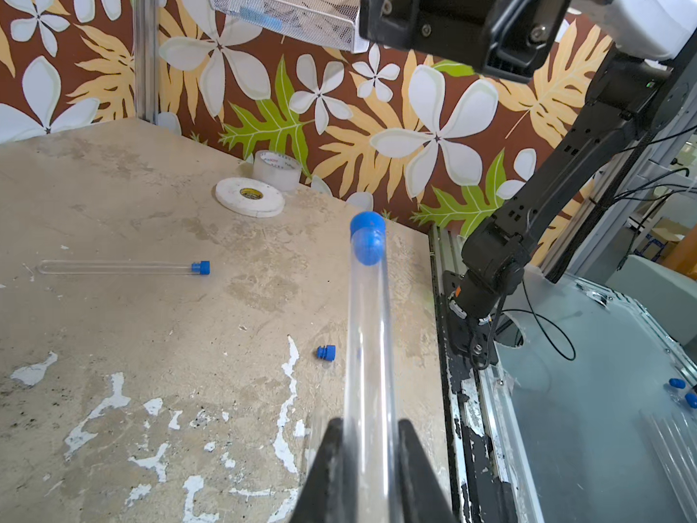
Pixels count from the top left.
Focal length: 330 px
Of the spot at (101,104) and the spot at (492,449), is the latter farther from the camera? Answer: No
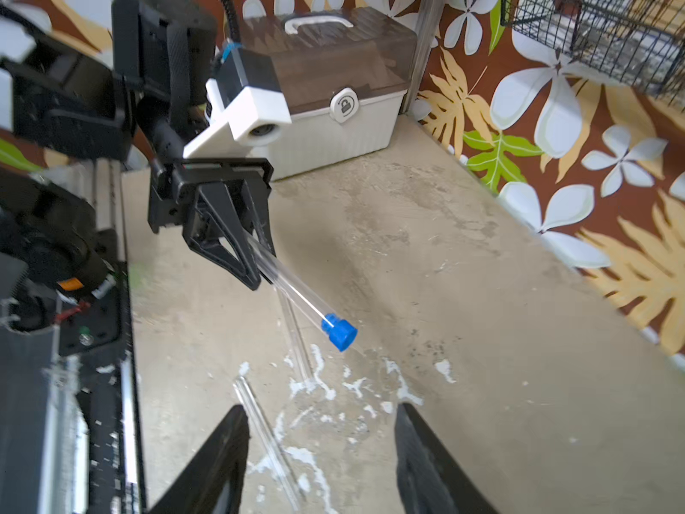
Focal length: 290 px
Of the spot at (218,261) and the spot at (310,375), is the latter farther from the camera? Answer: Yes
